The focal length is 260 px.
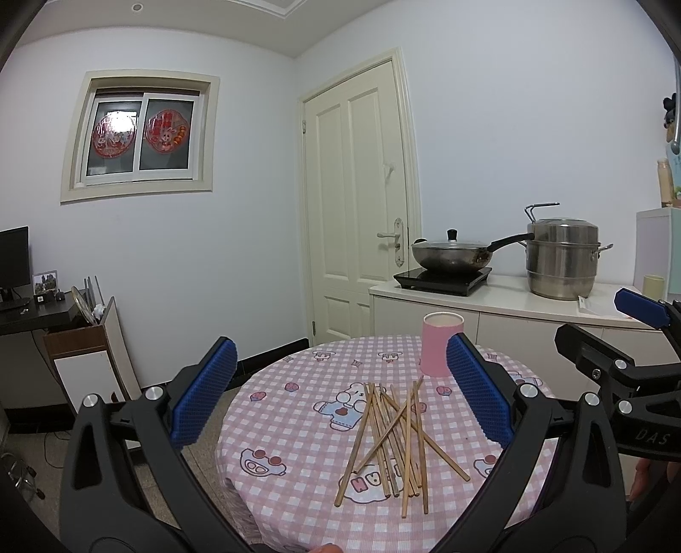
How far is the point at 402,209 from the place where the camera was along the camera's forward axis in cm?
133.2

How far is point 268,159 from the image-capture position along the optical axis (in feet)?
5.738

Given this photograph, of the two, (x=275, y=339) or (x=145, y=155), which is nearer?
(x=145, y=155)

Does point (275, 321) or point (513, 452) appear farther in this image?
point (275, 321)

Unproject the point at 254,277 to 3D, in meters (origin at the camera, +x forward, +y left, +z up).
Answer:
(1.735, 0.607, -0.106)

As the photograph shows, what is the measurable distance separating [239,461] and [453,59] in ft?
5.356

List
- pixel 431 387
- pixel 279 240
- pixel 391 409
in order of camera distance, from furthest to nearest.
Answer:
pixel 279 240, pixel 431 387, pixel 391 409

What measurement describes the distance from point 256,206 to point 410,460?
173.8 cm

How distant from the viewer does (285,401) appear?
394 millimetres

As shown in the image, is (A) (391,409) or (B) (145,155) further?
(B) (145,155)

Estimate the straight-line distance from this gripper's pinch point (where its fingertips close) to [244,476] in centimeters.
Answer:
27.0

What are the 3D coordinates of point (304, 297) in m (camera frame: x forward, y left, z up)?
(2.032, 0.297, -0.273)

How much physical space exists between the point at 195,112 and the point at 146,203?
2.411ft

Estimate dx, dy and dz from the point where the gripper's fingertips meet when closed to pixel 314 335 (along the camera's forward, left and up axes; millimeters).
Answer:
(1880, 225, -538)

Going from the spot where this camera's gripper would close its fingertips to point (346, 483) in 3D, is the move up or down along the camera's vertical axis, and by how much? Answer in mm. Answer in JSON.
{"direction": "down", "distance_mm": 217}

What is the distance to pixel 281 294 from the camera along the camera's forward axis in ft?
6.207

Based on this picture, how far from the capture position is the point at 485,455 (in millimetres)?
228

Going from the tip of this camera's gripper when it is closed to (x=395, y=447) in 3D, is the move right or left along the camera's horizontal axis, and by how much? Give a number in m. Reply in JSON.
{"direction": "right", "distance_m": 0.068}

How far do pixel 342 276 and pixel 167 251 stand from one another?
3.700 ft

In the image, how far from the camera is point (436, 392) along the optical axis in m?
0.395

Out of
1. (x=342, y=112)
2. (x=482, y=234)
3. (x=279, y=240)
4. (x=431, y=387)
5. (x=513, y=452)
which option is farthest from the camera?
(x=279, y=240)

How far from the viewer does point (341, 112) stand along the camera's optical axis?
154.2cm

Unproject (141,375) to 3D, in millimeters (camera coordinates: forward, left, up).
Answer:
(1149, 1239, -694)

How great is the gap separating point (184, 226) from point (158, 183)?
318mm

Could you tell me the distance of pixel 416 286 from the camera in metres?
0.846

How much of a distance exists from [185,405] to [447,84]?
1459 mm

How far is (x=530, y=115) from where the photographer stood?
78.6 cm
